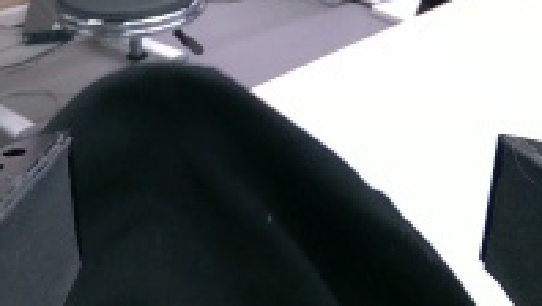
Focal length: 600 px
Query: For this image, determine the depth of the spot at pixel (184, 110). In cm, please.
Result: Its depth is about 19.1 centimetres.
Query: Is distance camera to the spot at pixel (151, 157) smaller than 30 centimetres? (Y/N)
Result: Y
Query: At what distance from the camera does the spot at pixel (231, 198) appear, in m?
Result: Maybe 0.190 metres.
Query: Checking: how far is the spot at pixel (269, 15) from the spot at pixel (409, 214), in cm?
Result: approx 207.2 centimetres
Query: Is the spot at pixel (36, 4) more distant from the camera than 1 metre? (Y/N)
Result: Y
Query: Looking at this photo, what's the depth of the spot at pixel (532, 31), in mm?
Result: Its depth is about 677 millimetres.
